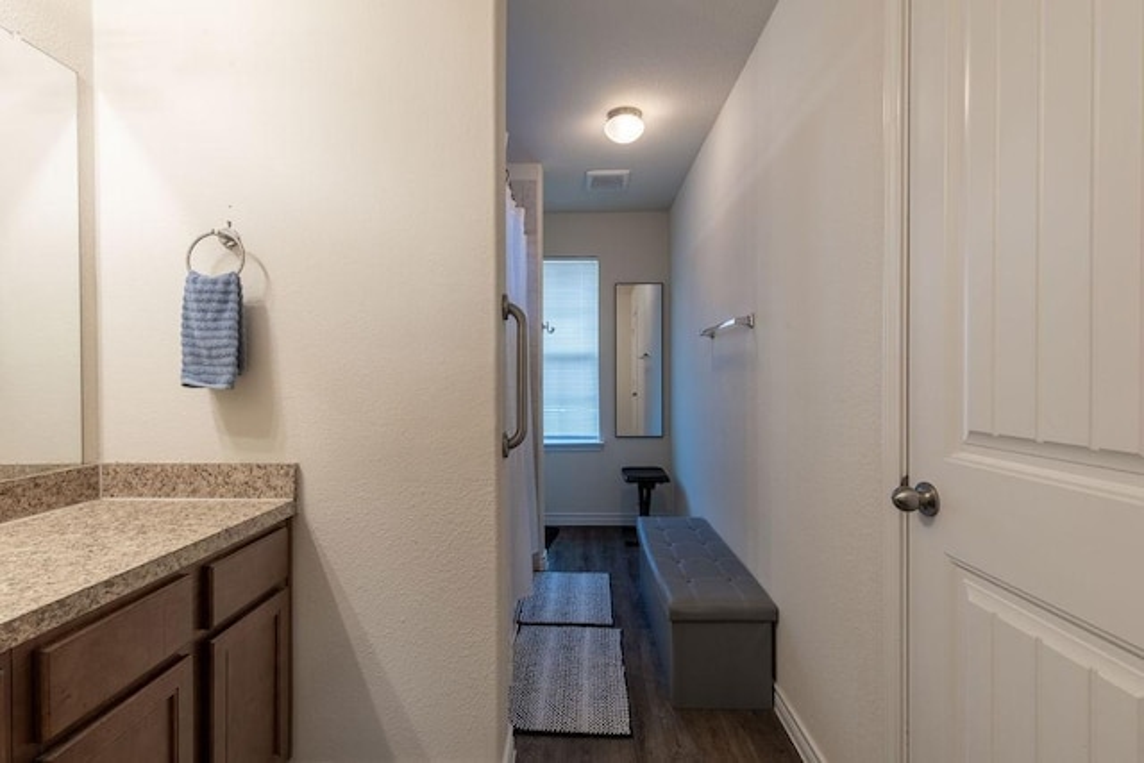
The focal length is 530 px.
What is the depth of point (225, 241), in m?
1.347
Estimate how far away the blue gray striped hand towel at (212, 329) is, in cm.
128.3
